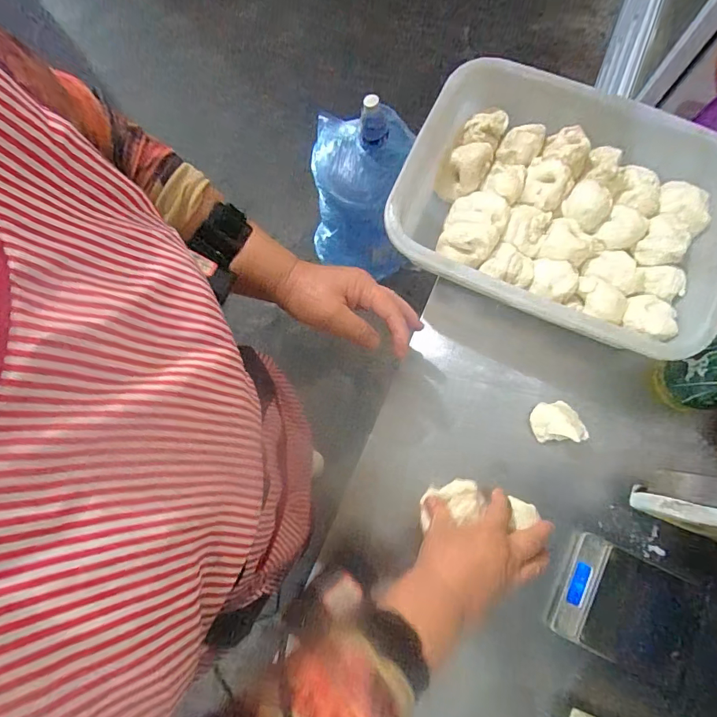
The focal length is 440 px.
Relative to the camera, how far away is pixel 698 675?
0.398 m

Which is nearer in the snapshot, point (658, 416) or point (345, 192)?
point (658, 416)

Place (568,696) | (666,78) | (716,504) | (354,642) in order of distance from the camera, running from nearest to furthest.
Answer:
(354,642), (716,504), (568,696), (666,78)

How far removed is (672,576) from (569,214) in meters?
0.399

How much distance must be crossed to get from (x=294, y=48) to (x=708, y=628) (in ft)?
3.896

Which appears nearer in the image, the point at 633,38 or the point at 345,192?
the point at 345,192

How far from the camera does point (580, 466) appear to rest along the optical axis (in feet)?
1.564

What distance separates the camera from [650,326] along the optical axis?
458 mm

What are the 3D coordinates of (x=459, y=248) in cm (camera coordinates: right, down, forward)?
(11.2, -12.1, 48.8)

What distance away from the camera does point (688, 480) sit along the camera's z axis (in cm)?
40.2

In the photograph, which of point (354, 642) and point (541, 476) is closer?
point (354, 642)

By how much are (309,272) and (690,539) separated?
46.6cm

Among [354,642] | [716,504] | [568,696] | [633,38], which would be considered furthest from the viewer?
[633,38]

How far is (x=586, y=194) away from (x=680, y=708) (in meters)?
0.520

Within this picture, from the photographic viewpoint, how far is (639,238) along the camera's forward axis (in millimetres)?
490

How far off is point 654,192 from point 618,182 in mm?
42

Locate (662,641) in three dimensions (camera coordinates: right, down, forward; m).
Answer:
(0.299, 0.279, 0.420)

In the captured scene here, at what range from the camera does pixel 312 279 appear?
1.275 ft

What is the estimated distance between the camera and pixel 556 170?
0.504 meters

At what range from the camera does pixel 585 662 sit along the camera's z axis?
432 millimetres

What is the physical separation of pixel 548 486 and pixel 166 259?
43.4 cm

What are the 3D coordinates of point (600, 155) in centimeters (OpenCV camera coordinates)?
(27.9, -23.2, 51.7)

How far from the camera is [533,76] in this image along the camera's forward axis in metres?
0.504
